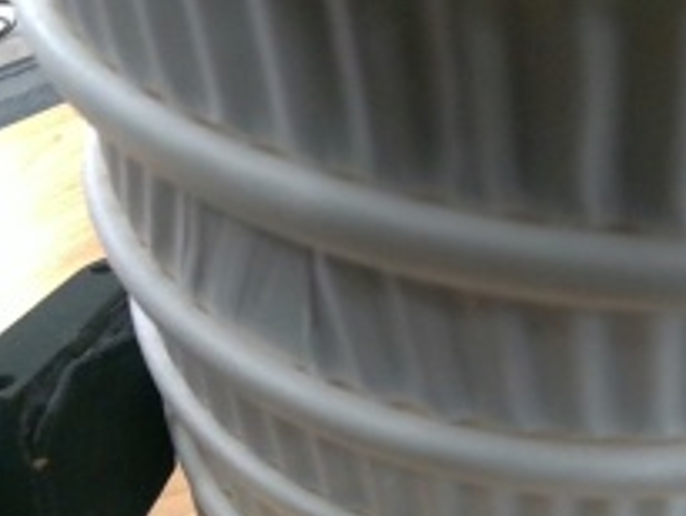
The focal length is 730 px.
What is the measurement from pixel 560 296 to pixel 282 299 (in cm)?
1.5

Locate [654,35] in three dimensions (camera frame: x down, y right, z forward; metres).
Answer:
(-0.009, 0.012, 0.028)

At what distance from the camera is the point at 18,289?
1.164 ft

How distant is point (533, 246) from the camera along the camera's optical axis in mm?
33

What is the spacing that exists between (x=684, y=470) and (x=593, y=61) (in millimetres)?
24

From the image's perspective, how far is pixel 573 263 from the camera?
32 millimetres

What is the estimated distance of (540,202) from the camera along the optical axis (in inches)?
1.27

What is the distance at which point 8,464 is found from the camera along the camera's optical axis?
0.068 meters

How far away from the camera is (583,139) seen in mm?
31

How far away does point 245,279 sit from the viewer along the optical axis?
4.0 cm

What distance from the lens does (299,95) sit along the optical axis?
3.3cm

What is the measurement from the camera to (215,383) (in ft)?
0.154

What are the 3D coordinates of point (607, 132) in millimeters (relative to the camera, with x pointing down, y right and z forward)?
(-5, 11, 30)

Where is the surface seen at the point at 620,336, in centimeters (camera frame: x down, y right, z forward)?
(0.4, 1.4, 3.4)

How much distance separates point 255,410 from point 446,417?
0.042 ft

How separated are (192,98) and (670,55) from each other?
0.022 metres
